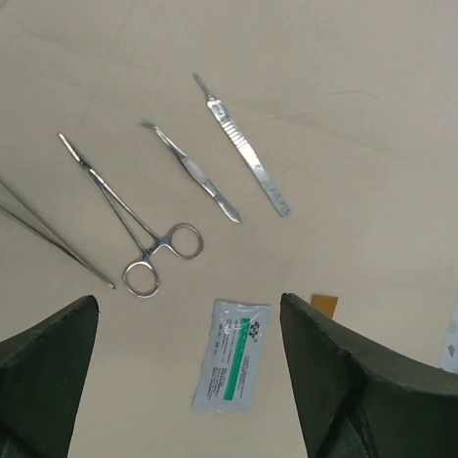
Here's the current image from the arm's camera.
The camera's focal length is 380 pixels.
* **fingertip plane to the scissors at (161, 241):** 102 millimeters.
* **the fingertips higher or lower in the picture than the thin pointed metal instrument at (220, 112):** Lower.
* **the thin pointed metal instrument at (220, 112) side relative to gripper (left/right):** Right.
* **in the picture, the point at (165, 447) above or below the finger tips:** Below.
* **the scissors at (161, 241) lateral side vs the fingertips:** Left.
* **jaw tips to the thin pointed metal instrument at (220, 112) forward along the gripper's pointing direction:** 167 millimeters.
